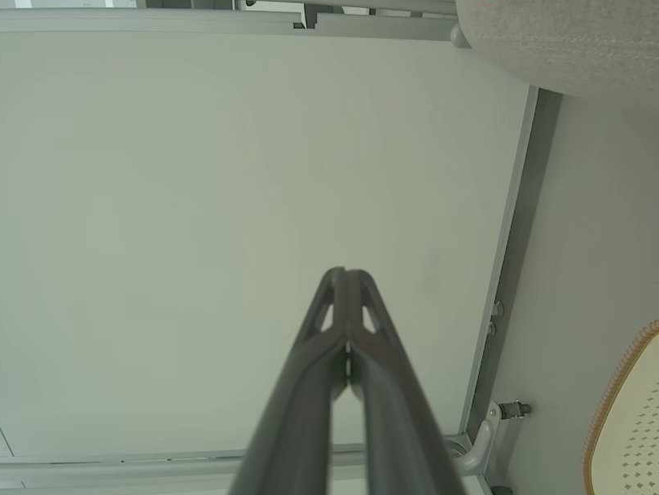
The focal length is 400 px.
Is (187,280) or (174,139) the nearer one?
(174,139)

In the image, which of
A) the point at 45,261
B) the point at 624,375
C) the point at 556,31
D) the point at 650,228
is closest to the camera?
the point at 556,31

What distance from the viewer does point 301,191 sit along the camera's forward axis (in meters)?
0.761

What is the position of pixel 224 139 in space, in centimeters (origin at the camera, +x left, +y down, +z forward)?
(18.6, -19.1, 71.2)

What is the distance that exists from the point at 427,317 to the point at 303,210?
375mm

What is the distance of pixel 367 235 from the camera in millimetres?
806

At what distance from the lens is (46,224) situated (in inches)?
29.77

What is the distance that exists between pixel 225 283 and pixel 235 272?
0.111ft

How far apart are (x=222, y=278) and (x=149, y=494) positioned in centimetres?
54.6

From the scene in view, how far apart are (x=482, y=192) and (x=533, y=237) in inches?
6.55

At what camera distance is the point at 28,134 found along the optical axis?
2.252 feet

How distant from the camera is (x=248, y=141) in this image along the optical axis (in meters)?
0.716

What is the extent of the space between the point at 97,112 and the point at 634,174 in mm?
863

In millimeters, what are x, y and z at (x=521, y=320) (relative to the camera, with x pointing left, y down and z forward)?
(-430, 163, 886)

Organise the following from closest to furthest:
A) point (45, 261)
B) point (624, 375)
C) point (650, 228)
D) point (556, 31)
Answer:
point (556, 31) → point (624, 375) → point (650, 228) → point (45, 261)

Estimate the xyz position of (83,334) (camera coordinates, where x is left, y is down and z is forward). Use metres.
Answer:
(0.533, 0.190, 0.863)

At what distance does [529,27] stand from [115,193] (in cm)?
71.2

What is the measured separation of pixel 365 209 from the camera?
2.564 ft

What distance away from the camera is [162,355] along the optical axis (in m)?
0.898

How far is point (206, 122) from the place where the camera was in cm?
69.9

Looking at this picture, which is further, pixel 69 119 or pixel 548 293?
pixel 548 293

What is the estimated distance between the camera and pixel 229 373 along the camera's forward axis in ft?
3.057
